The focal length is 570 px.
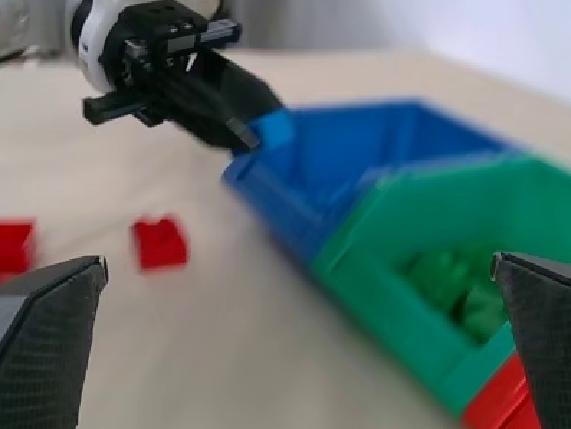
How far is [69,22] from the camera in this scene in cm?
34.3

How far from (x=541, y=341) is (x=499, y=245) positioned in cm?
31.7

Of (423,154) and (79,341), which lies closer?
(79,341)

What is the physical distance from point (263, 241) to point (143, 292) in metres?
0.10

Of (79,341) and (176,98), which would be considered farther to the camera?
(176,98)

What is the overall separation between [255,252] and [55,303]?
30.1 centimetres

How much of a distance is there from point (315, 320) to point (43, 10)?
0.25 m

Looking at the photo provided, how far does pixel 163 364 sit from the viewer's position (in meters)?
0.28

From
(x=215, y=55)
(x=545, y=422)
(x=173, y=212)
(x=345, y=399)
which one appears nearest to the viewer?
(x=545, y=422)

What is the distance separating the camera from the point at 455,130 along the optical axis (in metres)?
0.43

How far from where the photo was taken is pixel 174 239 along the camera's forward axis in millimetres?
352

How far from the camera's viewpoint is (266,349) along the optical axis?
29.9 cm

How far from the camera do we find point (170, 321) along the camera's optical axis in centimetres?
31.2

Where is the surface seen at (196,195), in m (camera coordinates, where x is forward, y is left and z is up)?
(0.442, 0.070, 0.015)

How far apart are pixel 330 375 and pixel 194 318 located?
82 mm

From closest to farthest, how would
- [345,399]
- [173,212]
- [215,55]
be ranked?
[345,399] → [215,55] → [173,212]

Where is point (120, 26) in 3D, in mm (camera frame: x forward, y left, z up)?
(312, 91, 103)

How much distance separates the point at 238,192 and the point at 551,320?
31.7cm

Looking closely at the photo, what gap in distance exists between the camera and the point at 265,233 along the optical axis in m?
0.40

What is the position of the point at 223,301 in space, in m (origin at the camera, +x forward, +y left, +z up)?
(0.331, 0.037, -0.051)

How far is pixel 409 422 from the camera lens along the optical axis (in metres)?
0.26

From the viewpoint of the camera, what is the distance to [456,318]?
0.32m
